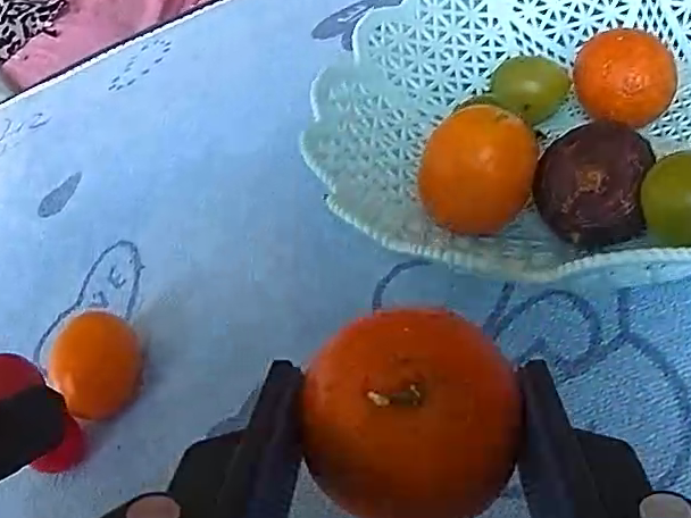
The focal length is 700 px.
Input: Where would you grab the small orange fruit at (476, 167), its left or right side, to pull it in toward the middle of the image?
Output: left
Input: From which side should air be blown at the small orange fruit at (476, 167) to move it away from the photo's middle, left or right?
Output: left
